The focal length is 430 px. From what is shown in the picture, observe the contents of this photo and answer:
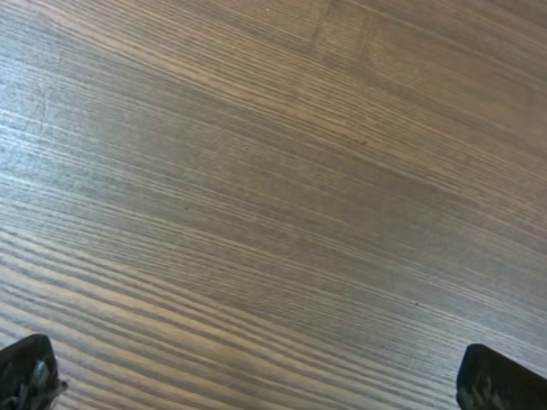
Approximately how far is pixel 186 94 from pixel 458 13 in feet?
0.70

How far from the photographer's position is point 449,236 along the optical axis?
0.967 feet

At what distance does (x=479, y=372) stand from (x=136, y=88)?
0.24 m

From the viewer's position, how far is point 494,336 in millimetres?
293

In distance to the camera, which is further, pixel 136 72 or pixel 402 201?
pixel 402 201

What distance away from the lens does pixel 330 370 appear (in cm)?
26.6

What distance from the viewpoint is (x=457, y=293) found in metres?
0.29

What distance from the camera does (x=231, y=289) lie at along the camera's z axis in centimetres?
25.9

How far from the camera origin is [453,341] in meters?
0.29

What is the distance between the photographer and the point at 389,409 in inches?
10.69

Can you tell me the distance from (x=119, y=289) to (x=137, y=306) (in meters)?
0.01

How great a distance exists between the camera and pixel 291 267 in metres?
0.27

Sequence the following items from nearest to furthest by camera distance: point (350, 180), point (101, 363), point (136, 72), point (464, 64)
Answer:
point (101, 363) < point (136, 72) < point (350, 180) < point (464, 64)

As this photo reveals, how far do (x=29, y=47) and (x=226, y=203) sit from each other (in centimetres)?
15.0

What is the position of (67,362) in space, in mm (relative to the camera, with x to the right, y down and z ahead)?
(-117, 89, 234)

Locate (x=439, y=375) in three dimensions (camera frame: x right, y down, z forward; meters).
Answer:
(0.110, 0.114, 0.281)

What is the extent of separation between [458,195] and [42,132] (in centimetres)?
27.4

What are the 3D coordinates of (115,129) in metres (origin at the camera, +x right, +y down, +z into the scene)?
(-0.096, -0.046, 0.255)

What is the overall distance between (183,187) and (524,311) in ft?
0.83

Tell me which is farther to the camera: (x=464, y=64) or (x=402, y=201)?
(x=464, y=64)

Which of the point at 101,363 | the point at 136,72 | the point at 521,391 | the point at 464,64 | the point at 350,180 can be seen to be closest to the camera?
the point at 521,391

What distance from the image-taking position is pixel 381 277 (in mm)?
281

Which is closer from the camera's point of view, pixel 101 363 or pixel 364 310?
pixel 101 363
